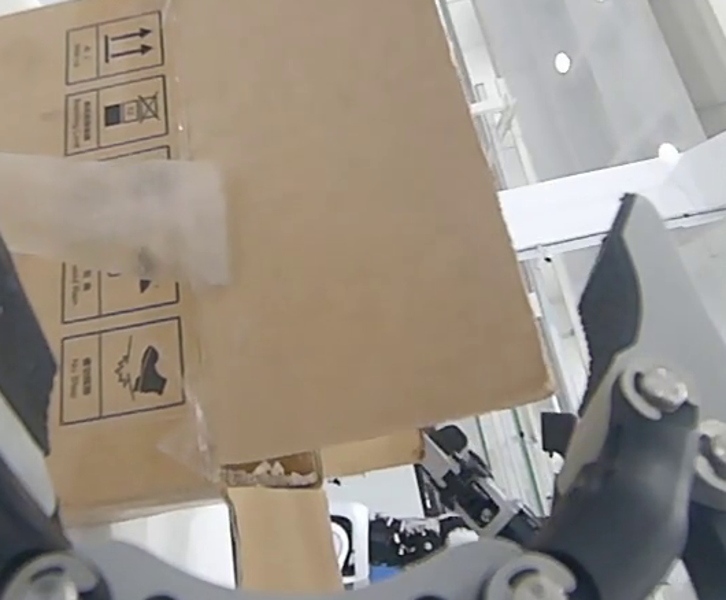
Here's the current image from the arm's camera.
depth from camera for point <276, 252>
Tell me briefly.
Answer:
Roughly 9.1 inches from the viewpoint.
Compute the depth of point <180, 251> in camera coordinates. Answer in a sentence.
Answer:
I'd say 9.4 inches.
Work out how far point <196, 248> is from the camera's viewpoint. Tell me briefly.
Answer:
Roughly 9.4 inches from the viewpoint.
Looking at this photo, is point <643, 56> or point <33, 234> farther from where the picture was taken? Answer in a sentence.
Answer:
That's point <643, 56>.
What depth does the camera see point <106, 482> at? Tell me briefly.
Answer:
Maybe 9.5 inches.
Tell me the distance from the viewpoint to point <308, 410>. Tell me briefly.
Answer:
Estimated at 8.6 inches.
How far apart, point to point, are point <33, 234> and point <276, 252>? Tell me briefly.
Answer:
Best guess: 3.7 inches.
